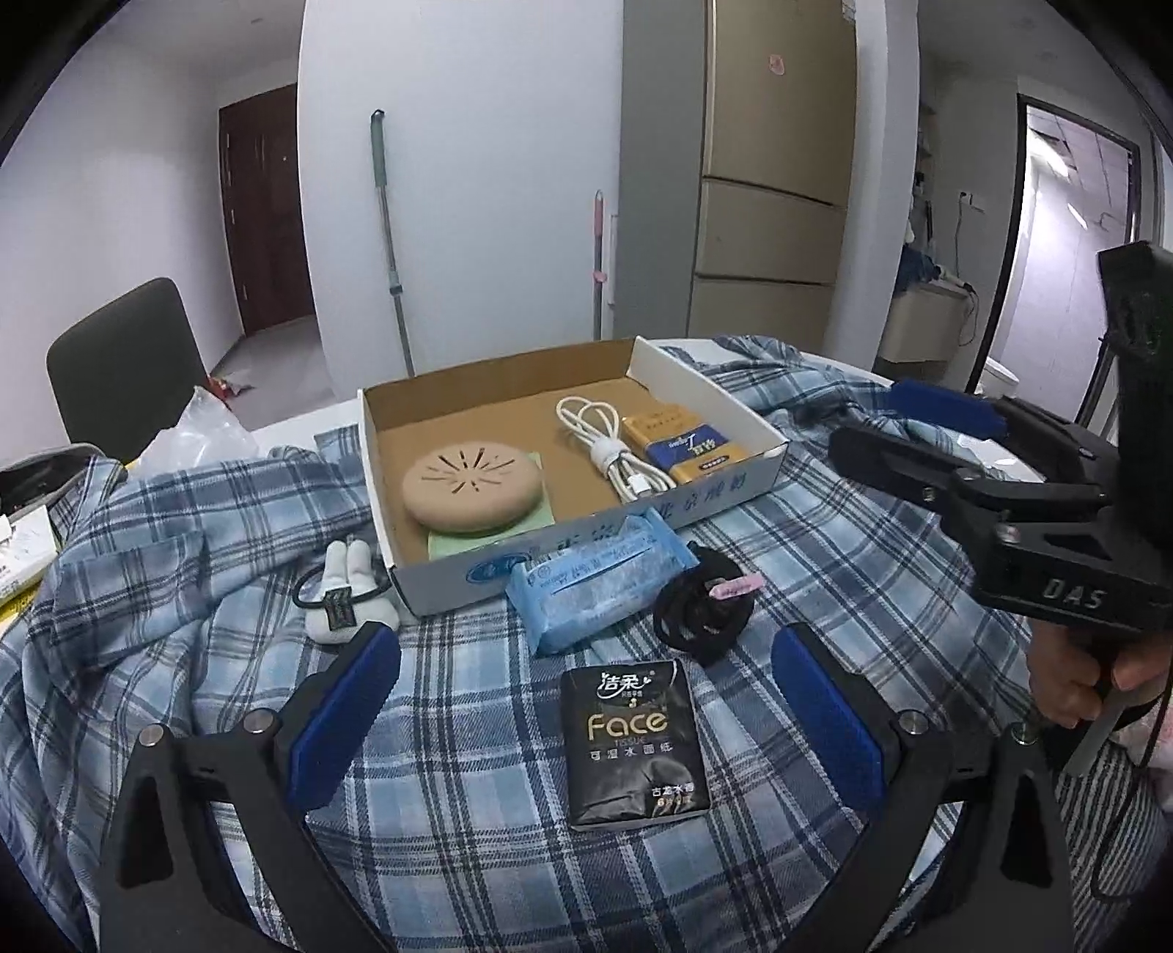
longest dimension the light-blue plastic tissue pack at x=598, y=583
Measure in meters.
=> 0.081 m.
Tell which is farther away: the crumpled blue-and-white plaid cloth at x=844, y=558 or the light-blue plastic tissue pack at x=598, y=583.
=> The crumpled blue-and-white plaid cloth.
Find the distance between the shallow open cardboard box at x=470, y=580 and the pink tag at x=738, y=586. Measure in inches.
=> 4.7 in.
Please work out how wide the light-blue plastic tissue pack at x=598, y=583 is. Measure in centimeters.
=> 3.6 cm.
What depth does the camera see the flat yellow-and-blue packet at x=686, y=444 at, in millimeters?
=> 293 mm.
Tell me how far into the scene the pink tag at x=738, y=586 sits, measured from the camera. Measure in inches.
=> 7.1 in.
